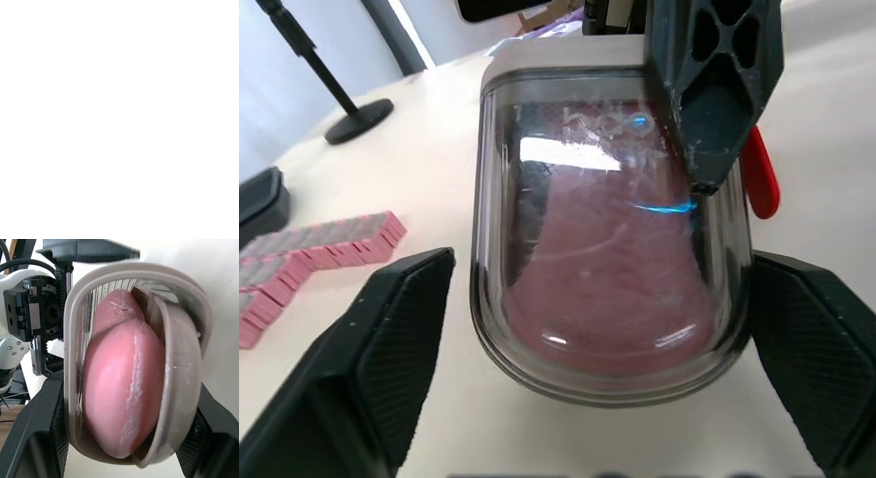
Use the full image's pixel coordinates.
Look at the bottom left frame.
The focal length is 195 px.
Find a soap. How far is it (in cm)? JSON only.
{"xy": [123, 393], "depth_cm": 5.4}
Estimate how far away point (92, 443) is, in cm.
7.0
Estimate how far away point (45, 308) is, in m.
0.15
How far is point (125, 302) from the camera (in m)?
0.07
